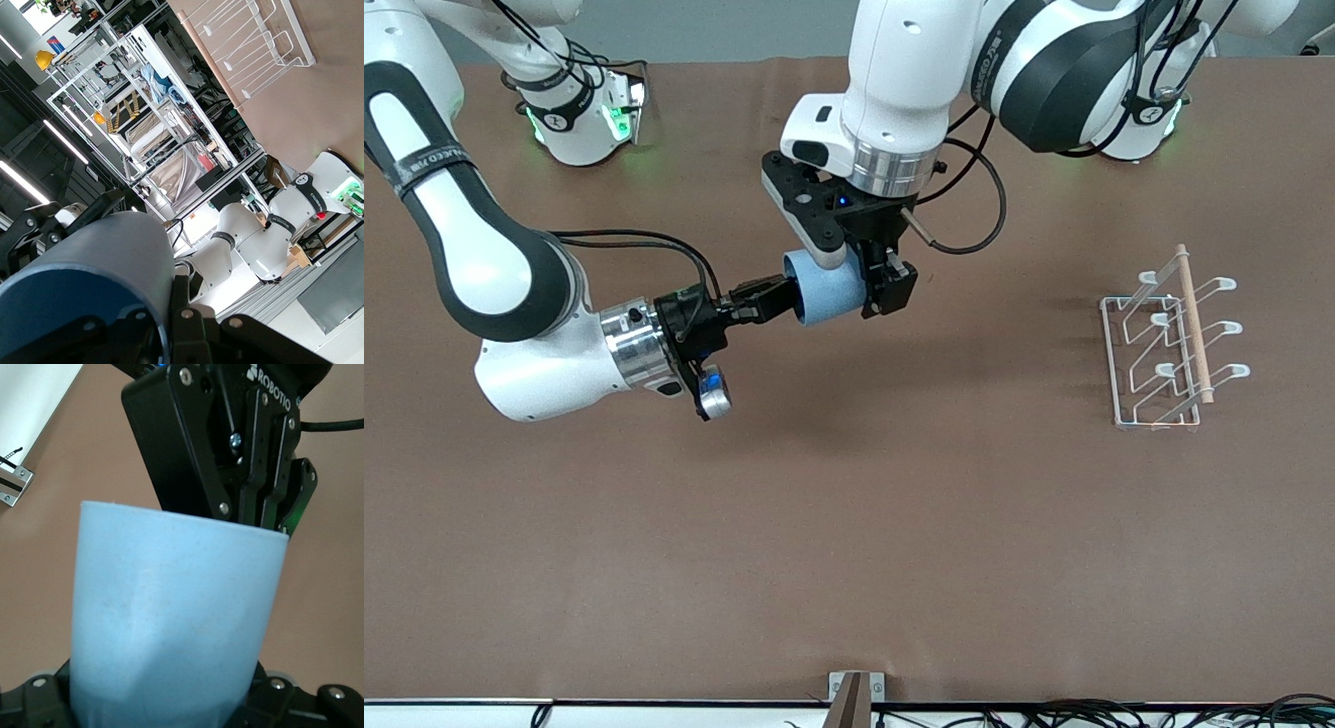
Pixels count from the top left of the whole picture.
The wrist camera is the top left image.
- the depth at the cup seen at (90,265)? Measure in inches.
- I'd say 4.3 in.
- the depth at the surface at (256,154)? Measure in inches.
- I'd say 64.1 in.
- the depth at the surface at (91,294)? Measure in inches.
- I'd say 6.6 in.
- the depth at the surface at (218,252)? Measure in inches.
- I'd say 31.1 in.
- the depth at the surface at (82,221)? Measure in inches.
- I'd say 8.4 in.
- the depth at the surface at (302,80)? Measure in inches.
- I'd say 28.0 in.
